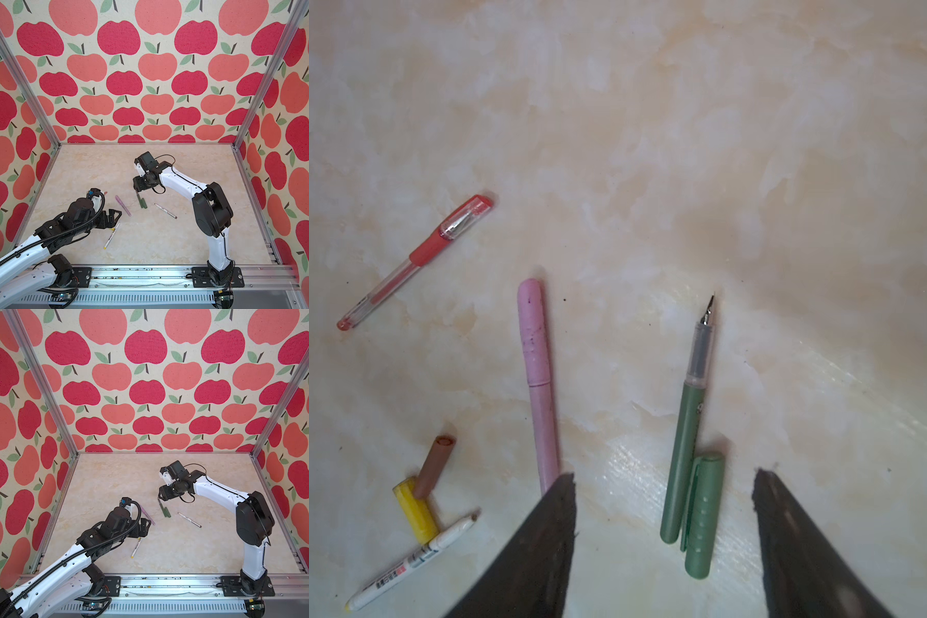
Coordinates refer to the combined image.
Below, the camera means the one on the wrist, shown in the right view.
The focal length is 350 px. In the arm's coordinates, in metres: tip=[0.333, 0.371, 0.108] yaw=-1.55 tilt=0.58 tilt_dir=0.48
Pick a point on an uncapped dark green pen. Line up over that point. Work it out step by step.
Uncapped dark green pen: at (683, 445)
Where the gripper would land: (710, 403)
Gap right in the picture ≈ -0.012 m
Gap up in the picture ≈ -0.019 m
Picture right, in the arm's axes = (cos(yaw), sin(yaw)) = (cos(-1.55), sin(-1.55)) = (0.021, -1.000)
Picture up, in the arm's axes = (-sin(yaw), cos(yaw)) = (1.000, 0.021)
Move = gap right · picture right + gap up · picture up = -0.012 · (0.021, -1.000) + (-0.019) · (1.000, 0.021) = (-0.019, 0.012) m
New position = tip + move = (0.333, 0.371) + (-0.019, 0.012) = (0.314, 0.383) m
Distance to move = √((-0.019)² + 0.012²) = 0.022 m
Lined up to begin with (within 0.02 m)? 0.022 ≥ 0.02, so no
